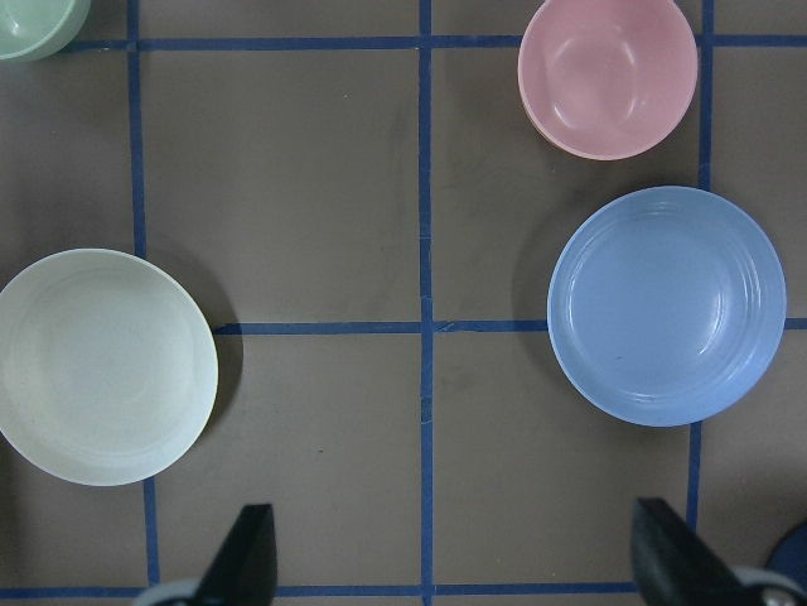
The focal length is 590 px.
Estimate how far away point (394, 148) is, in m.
0.50
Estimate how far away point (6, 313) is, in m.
0.48
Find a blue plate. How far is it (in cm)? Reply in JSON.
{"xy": [667, 304], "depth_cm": 50.8}
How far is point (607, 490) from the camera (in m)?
0.52
